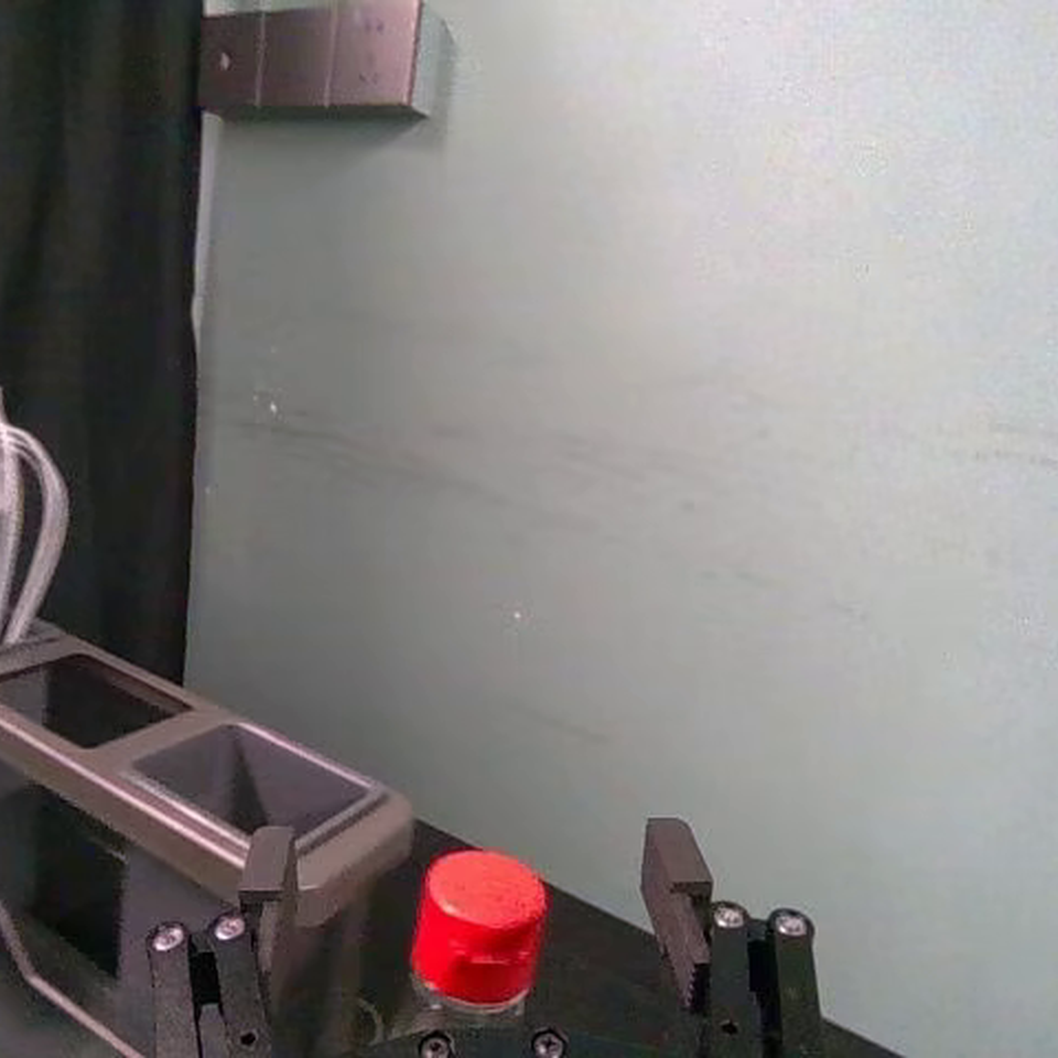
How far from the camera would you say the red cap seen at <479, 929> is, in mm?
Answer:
Depth: 198 millimetres.
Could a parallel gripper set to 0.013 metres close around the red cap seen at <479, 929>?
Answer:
no
